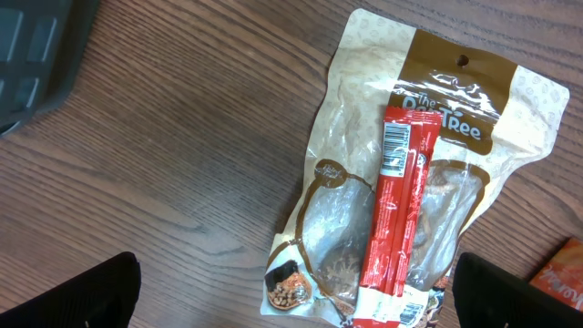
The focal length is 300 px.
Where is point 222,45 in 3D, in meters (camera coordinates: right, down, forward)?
(-0.048, -0.083, 0.204)

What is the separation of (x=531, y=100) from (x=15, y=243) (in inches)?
16.62

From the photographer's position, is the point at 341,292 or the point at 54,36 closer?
the point at 54,36

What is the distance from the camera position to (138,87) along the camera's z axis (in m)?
0.215

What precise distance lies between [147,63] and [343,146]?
15.1 cm

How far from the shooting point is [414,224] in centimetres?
18.9

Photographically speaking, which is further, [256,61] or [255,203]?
[255,203]

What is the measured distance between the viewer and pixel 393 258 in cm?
19.6

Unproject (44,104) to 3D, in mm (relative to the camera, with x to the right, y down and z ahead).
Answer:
(-164, -40, 194)

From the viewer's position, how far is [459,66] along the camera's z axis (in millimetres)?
186

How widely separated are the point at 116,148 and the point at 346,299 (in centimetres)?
21.0

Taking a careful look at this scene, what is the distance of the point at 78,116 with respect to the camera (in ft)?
0.736

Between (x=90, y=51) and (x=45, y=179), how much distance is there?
11.4 cm

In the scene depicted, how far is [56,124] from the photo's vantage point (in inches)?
8.95

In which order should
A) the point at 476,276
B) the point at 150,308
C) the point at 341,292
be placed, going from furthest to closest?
1. the point at 150,308
2. the point at 341,292
3. the point at 476,276

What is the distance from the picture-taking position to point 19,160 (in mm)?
238

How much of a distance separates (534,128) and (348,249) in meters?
0.145

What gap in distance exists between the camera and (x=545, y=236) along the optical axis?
8.89 inches

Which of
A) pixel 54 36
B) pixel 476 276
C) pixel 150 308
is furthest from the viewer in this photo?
pixel 150 308

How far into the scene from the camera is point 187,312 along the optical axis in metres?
0.269

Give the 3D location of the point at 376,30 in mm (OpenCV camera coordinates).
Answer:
(55, -88, 192)

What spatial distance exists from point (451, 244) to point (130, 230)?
254mm

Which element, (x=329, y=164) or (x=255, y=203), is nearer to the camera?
(x=329, y=164)
